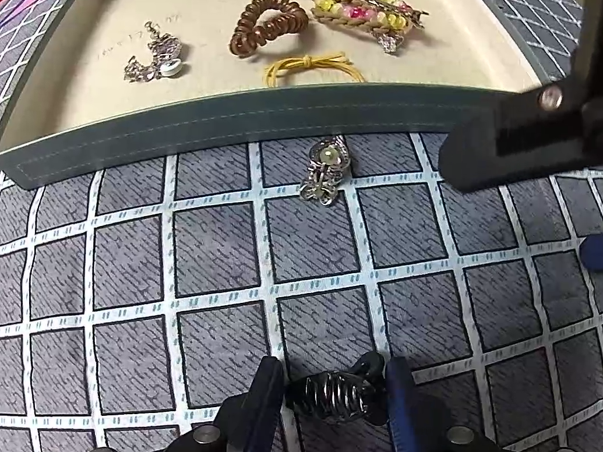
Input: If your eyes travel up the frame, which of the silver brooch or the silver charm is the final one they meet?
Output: the silver charm
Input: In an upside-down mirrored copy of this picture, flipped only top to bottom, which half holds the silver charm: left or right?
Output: left
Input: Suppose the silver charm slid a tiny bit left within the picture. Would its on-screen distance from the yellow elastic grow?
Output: yes
